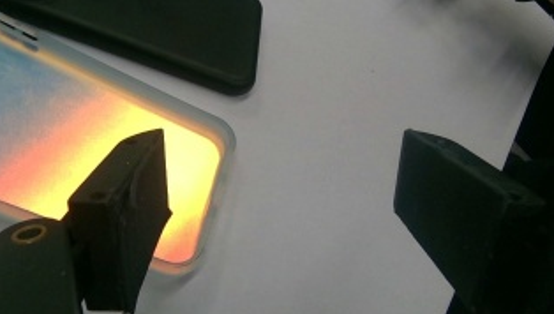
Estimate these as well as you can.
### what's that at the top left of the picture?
a flat black item with rounded corners, maybe a phone case

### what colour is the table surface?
it's a pale grey or off-white.

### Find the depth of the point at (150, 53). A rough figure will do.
Around 176mm.

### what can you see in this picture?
a gripper's two dark jaws are open over a pale surface, with a shiny multicoloured case and a black rounded-corner item on the left.

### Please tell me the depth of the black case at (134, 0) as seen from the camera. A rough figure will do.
Around 183mm.

